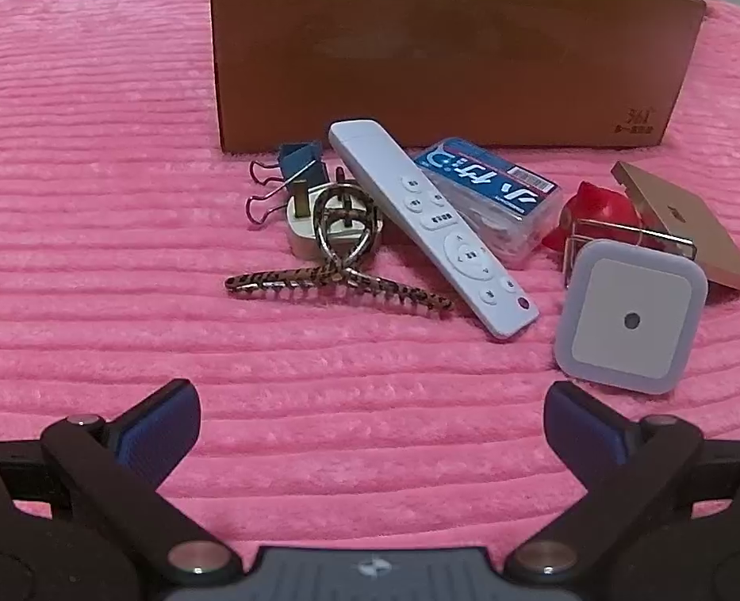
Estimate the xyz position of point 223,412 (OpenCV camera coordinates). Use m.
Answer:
(-0.059, 0.046, 0.234)

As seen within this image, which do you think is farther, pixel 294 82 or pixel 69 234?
pixel 294 82

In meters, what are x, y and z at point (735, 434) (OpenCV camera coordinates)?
(0.176, 0.069, 0.244)

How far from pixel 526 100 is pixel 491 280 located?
15.5 cm

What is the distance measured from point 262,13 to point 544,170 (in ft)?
0.69

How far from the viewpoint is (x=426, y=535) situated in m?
0.21

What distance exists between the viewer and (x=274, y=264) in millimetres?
299

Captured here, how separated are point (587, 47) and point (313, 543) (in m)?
0.33

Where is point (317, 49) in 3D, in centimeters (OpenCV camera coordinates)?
(-3.1, -14.5, 32.2)

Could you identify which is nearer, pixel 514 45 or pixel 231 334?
pixel 231 334

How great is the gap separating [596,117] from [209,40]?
34.6 cm

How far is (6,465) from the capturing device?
8.3cm

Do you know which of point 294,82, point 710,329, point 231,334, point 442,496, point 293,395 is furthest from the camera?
point 294,82

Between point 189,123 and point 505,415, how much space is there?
11.54 inches

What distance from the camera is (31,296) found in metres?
0.27

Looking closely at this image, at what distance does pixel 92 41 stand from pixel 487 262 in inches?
17.34

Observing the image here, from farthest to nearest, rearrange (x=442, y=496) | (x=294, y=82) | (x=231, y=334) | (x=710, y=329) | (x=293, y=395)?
(x=294, y=82) > (x=710, y=329) > (x=231, y=334) > (x=293, y=395) > (x=442, y=496)

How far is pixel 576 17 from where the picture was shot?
32.6 cm

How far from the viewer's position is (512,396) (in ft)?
0.83

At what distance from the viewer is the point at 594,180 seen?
1.267 ft

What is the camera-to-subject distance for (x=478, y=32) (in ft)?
1.07

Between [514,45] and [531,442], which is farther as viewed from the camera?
[514,45]

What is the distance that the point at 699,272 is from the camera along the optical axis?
23.7cm
